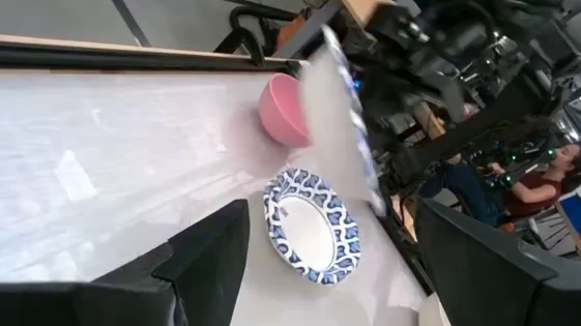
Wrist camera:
[request] is point x=115, y=218 closer than 0.58 metres to the camera
[reply] yes
[request] Tell me if point x=381, y=12 is nearer to the camera than 0.5 metres.
[reply] yes
[request] Find the distance between point x=319, y=254 and the camera.
[reply] about 0.546 metres
[request] Compare the depth of point x=271, y=235 and point x=452, y=174; which is closer to the camera?
[reply] point x=271, y=235
[request] Distance from camera: which is greater, point x=193, y=196 or point x=205, y=123?
[reply] point x=205, y=123
